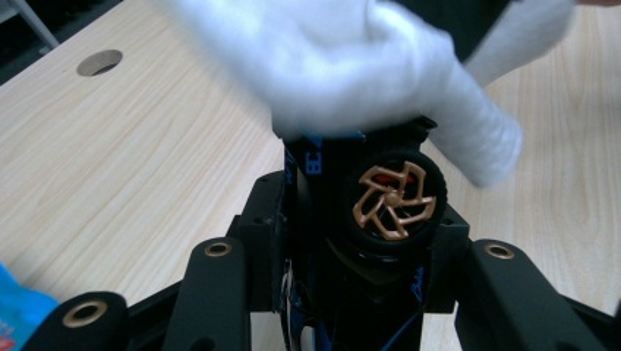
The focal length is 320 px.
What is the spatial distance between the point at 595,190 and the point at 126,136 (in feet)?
1.129

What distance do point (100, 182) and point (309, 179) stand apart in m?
0.233

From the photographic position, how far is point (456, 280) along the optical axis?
77mm

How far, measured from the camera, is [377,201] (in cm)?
6.9

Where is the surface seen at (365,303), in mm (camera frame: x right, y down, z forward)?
(13, 30, 74)

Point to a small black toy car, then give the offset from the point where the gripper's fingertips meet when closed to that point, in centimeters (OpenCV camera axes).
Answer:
(366, 198), offset (0.3, -0.3, -4.5)

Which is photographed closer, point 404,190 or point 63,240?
point 404,190

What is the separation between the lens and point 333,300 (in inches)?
2.99

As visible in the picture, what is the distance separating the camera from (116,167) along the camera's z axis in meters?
0.249

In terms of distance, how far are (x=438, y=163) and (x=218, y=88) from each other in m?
0.203

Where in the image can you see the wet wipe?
(352,66)

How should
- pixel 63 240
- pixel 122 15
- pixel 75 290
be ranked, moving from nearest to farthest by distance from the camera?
pixel 75 290, pixel 63 240, pixel 122 15

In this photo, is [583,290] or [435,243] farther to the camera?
[583,290]

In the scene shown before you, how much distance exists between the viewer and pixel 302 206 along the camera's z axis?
0.256 ft

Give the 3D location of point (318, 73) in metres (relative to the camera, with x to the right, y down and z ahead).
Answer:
(0.001, -0.019, 0.058)

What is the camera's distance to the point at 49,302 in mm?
164

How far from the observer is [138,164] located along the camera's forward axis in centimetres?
24.9

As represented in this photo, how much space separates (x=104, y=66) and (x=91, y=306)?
1.205 feet

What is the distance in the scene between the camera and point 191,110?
0.280 meters
